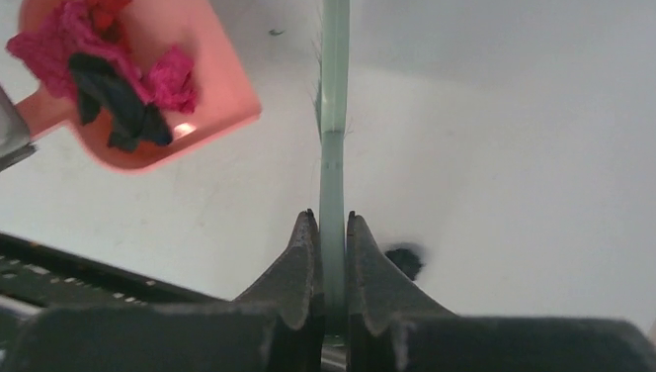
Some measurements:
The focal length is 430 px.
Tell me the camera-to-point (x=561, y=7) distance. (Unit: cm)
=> About 29.1cm from the camera.
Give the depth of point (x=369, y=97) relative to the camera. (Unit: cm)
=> The depth is 33.4cm.
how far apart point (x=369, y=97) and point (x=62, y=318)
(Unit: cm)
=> Straight line: 31.5cm.
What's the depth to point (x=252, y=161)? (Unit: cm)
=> Close to 36.8cm.
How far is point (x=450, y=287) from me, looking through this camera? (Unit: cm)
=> The depth is 37.0cm.
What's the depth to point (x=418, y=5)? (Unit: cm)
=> Around 30.8cm.
